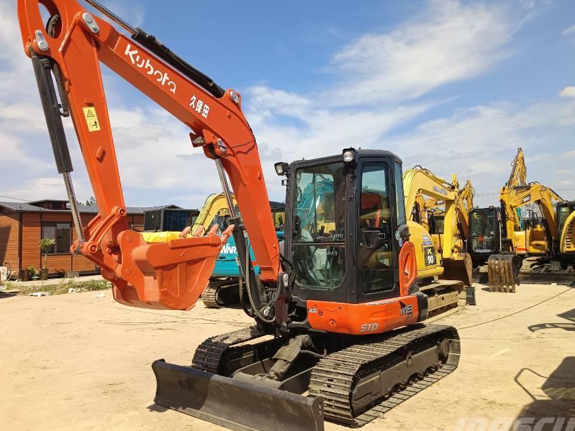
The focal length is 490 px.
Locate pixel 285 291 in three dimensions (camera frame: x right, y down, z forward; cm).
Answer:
(-2, 83, 532)

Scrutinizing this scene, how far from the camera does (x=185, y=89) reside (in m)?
4.32

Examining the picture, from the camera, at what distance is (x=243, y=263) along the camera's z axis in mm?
4882

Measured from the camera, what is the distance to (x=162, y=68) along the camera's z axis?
13.7 feet

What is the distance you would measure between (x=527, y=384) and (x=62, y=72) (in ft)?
19.2

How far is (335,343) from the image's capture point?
19.7 feet

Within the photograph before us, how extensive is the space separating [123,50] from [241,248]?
2.10m

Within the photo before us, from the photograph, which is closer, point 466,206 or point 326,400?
point 326,400

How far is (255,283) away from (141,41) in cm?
259

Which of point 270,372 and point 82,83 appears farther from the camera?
point 270,372

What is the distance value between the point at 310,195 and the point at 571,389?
12.0 ft

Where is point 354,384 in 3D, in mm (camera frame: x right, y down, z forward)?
(650, 1631, 4762)

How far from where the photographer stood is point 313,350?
19.4ft

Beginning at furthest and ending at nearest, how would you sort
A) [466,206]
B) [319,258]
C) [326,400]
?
[466,206]
[319,258]
[326,400]

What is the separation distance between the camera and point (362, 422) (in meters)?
4.74

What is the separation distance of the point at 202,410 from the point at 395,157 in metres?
3.62

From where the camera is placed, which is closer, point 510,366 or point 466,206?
point 510,366

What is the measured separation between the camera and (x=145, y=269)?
3.69 meters

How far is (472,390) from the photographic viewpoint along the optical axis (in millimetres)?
5683

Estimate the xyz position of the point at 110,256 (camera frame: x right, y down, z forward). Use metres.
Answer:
(-1.30, 0.30, 3.58)

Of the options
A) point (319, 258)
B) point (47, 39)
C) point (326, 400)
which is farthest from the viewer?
point (319, 258)

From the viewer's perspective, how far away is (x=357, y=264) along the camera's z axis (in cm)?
526

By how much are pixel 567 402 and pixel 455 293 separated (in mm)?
6282
